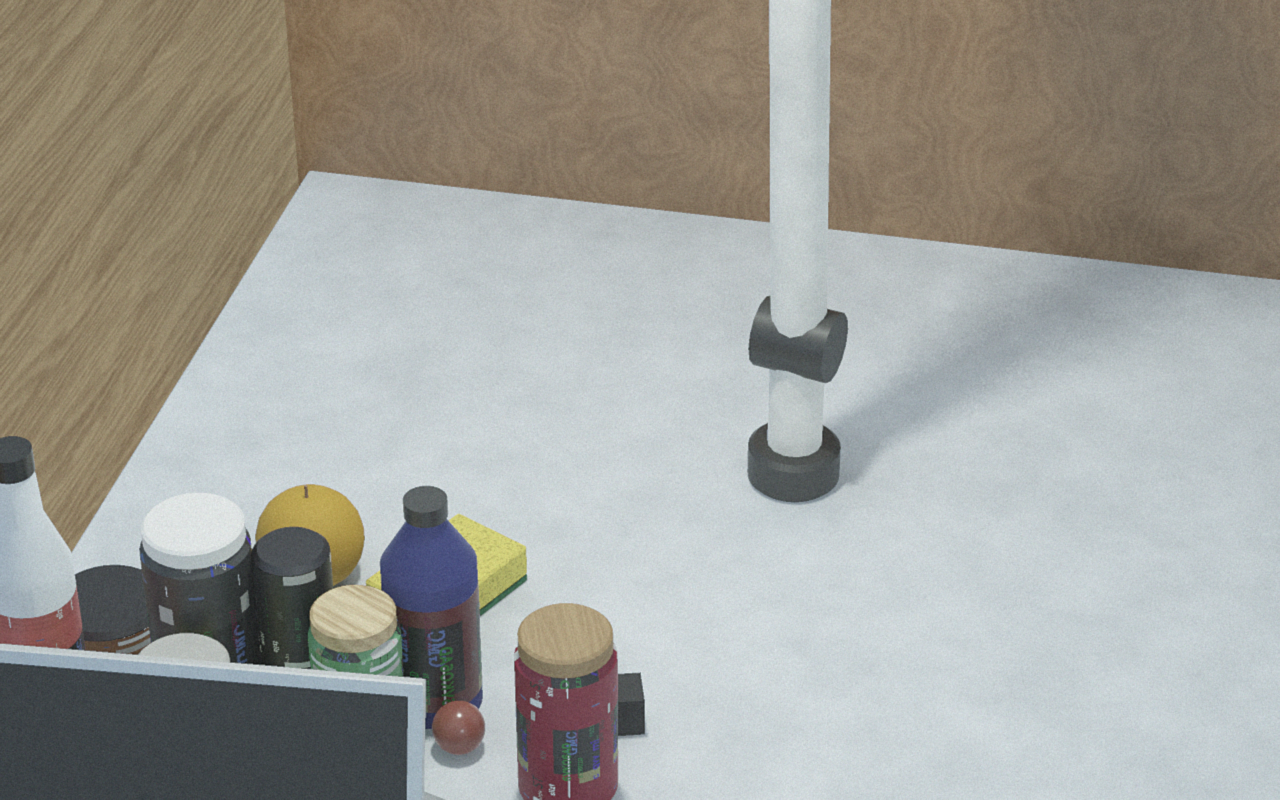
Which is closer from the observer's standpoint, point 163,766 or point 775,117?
point 163,766

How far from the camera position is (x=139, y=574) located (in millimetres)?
2035

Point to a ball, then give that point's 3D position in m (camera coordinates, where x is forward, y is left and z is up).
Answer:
(458,727), at (1.906, 0.122, -0.221)

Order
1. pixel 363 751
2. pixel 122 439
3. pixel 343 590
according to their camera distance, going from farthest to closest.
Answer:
1. pixel 122 439
2. pixel 343 590
3. pixel 363 751

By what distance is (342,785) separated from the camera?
67.05 inches

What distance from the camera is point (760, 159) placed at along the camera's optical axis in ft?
8.097

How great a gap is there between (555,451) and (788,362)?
224 millimetres

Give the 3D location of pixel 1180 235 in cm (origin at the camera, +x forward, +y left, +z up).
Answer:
(242.1, -46.3, 14.1)

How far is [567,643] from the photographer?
1.813 m

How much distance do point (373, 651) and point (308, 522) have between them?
0.199m

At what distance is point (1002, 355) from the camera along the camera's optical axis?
91.72 inches

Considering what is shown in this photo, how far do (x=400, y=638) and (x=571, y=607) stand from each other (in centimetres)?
12.3

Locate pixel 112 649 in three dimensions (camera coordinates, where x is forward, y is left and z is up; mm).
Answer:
(1986, 371, -175)

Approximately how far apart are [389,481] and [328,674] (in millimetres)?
512

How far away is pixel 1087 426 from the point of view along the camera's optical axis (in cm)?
224.7

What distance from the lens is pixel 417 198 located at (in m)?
2.536

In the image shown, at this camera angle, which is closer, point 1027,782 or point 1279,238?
point 1027,782

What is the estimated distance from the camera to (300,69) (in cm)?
251.7
